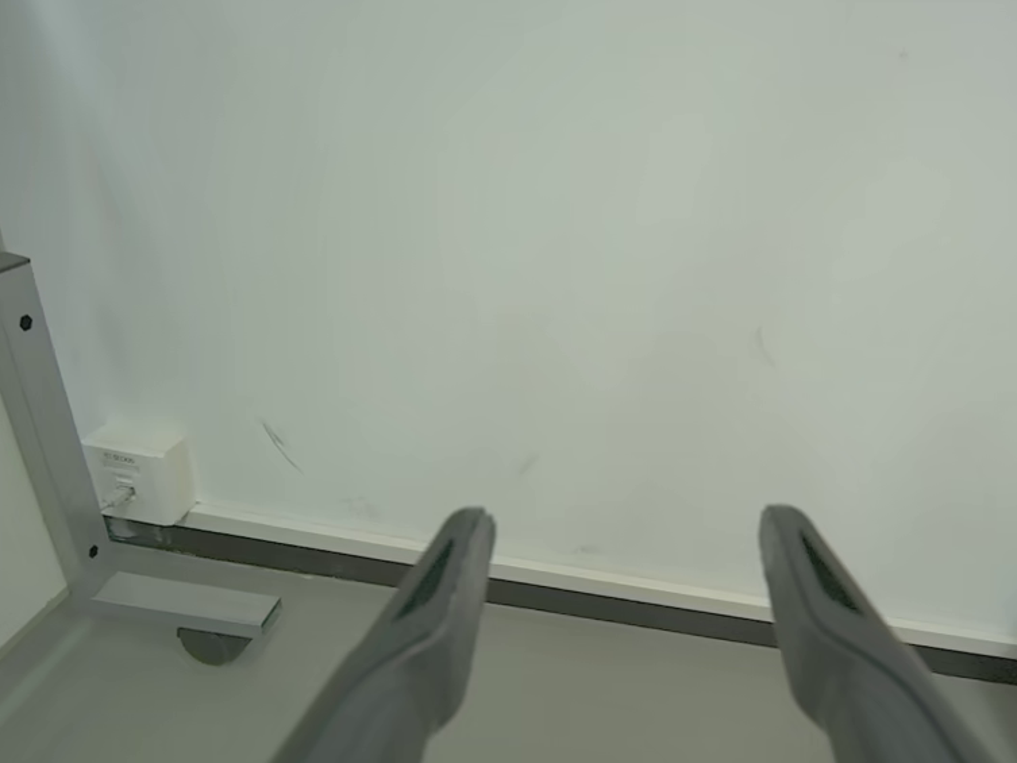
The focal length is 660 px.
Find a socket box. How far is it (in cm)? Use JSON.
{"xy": [138, 473], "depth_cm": 66.3}
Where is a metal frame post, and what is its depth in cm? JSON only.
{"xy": [19, 390], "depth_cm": 49.0}
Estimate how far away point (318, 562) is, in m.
0.754
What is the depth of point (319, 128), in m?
0.536
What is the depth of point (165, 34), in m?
0.506
